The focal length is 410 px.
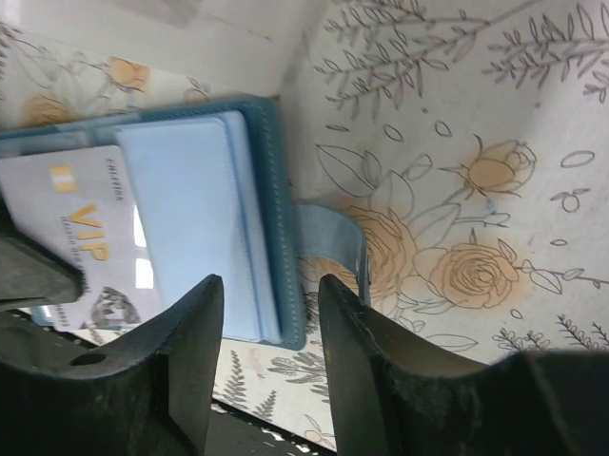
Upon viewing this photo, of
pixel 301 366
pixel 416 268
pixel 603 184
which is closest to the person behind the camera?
pixel 603 184

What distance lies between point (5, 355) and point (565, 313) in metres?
0.314

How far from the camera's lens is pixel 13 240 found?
16.2 cm

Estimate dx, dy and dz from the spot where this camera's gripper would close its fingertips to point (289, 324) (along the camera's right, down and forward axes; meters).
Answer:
(0.006, 0.020, 0.020)

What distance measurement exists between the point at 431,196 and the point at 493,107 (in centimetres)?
3.3

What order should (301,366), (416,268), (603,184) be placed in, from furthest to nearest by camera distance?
1. (301,366)
2. (416,268)
3. (603,184)

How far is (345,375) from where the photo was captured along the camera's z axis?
9.1 cm

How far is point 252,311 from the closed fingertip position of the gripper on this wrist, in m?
0.026

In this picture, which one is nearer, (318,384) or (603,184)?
(603,184)

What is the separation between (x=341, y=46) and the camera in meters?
0.135

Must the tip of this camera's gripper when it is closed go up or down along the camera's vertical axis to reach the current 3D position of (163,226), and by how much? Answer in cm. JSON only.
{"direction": "up", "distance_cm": 2.1}

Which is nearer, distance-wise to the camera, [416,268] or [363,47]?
[363,47]

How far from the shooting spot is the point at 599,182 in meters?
0.131

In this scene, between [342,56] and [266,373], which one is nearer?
[342,56]

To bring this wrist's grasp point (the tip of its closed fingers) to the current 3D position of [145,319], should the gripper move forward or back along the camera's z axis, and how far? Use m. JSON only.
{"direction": "forward", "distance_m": 0.041}

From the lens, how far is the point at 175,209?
0.163m

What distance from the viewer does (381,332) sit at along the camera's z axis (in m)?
0.091

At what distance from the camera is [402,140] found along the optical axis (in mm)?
141

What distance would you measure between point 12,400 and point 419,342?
7.2 cm

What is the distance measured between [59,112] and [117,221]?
0.184 feet

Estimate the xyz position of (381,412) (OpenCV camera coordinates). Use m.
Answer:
(0.011, 0.028, 0.062)

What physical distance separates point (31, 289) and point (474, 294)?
0.182 meters

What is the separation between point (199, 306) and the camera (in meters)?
0.104

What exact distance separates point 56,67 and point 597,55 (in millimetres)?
193

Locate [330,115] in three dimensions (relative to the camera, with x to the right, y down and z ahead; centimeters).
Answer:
(0.9, -3.9, 14.4)

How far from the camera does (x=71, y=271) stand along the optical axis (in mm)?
175

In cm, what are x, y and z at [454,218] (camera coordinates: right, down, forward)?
(5.1, -0.3, 14.6)
